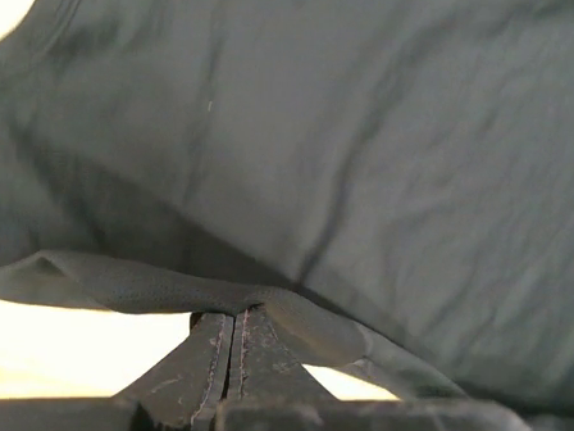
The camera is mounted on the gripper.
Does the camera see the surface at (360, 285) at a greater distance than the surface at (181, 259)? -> yes
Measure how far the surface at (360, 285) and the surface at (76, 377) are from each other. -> Estimated: 16.8 centimeters.
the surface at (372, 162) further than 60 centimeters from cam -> no
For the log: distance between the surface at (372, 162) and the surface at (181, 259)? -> About 11.4 centimeters, straight-line.
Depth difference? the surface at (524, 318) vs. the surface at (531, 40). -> The surface at (524, 318) is farther by 6.9 centimeters.
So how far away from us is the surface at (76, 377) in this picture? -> 25.3 centimeters.
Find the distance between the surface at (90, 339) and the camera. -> It's 25.0 centimeters away.
